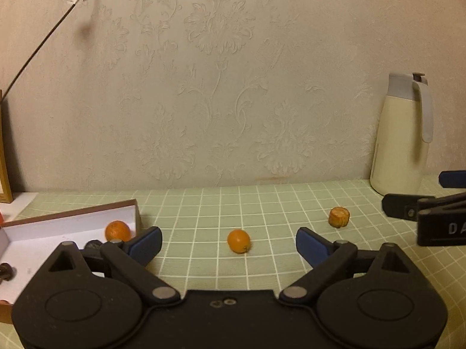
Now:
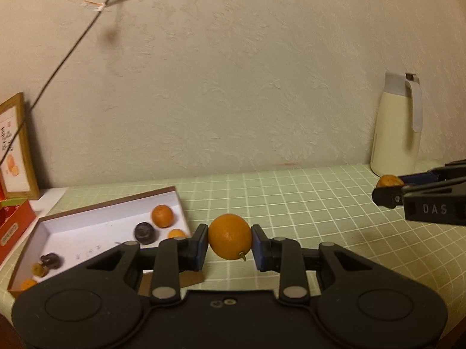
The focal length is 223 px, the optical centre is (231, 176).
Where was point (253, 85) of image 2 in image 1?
[234, 85]
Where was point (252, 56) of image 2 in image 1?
[235, 52]
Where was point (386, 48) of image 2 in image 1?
[389, 48]
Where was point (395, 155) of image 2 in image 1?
[400, 169]
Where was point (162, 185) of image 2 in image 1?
[128, 196]
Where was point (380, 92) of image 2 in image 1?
[382, 96]
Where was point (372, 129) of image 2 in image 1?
[372, 139]
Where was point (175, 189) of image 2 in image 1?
[135, 203]
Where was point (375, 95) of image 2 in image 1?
[377, 100]
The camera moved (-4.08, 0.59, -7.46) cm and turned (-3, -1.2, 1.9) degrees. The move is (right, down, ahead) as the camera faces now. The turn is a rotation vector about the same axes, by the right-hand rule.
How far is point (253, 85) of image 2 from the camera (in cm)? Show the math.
In image 1: (234, 85)
Lens distortion: too large to triangulate
Depth by eye ≈ 49.1 cm
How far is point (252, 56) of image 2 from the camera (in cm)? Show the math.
In image 1: (235, 52)
Lens distortion: too large to triangulate
Depth by eye ≈ 46.0 cm
